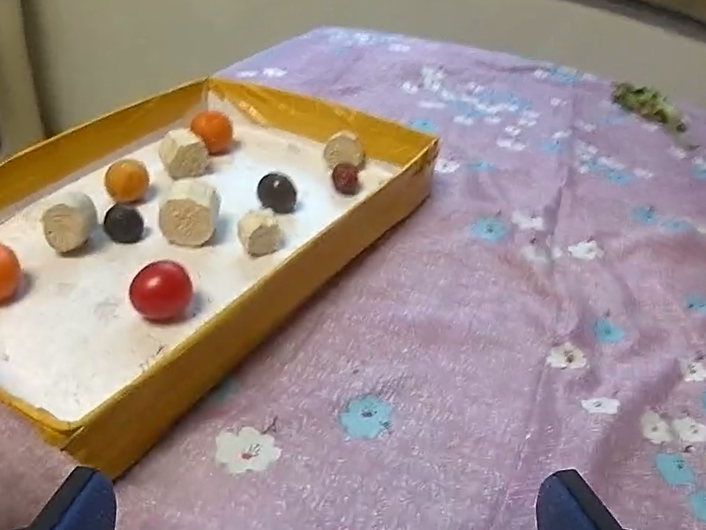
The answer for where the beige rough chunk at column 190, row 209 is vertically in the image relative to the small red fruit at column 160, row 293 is up.
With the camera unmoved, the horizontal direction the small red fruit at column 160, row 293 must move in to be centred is right.
